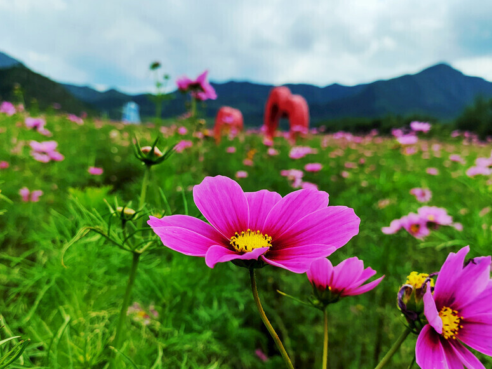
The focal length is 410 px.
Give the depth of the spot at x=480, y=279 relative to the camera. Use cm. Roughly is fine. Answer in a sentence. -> The spot at x=480, y=279 lies at roughly 14 cm from the camera.
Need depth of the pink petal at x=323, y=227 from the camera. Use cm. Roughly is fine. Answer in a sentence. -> The image puts the pink petal at x=323, y=227 at a depth of 14 cm.
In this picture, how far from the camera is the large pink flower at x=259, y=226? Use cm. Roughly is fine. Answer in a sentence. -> The large pink flower at x=259, y=226 sits 15 cm from the camera.
